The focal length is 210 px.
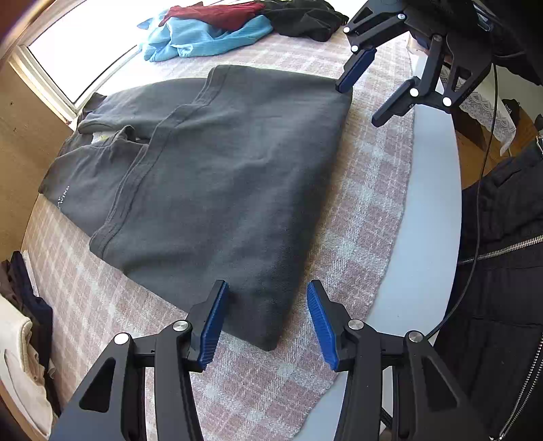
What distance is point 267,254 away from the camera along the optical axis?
0.452ft

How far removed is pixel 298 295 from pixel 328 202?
0.245 ft

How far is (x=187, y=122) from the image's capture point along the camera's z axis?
0.576 feet

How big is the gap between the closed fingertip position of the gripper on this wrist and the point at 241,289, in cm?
1.9

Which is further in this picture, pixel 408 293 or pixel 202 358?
pixel 408 293

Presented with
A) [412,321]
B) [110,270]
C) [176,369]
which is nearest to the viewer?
[176,369]

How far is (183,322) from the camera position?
78mm

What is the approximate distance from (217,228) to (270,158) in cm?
6.8

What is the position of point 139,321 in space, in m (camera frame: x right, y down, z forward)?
(-0.117, 0.082, 0.149)

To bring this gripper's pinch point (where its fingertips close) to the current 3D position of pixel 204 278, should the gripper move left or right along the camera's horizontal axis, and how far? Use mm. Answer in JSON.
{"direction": "left", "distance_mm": 46}

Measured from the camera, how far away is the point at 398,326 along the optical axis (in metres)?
0.124

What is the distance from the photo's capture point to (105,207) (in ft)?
0.556

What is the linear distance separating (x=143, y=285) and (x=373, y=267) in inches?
7.29

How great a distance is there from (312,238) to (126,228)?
16.0cm

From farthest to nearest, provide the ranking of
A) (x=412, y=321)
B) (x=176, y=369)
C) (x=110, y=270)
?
1. (x=110, y=270)
2. (x=412, y=321)
3. (x=176, y=369)

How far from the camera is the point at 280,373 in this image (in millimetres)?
127

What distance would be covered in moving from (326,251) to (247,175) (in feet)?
0.271

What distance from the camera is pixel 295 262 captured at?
0.462 ft

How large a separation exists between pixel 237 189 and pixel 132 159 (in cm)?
13.4

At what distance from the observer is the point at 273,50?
246 millimetres

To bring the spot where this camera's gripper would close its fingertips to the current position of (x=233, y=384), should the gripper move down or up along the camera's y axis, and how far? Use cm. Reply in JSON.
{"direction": "down", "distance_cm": 8.4}

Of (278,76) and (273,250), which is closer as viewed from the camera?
(273,250)

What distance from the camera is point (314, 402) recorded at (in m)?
0.117

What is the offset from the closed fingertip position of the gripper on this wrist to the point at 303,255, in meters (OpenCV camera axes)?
(0.025, -0.017, 0.015)

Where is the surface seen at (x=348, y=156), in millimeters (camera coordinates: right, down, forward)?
(71, -66, 169)

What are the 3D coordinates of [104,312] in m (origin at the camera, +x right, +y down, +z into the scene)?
(-0.173, 0.086, 0.156)

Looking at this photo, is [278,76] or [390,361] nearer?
[390,361]
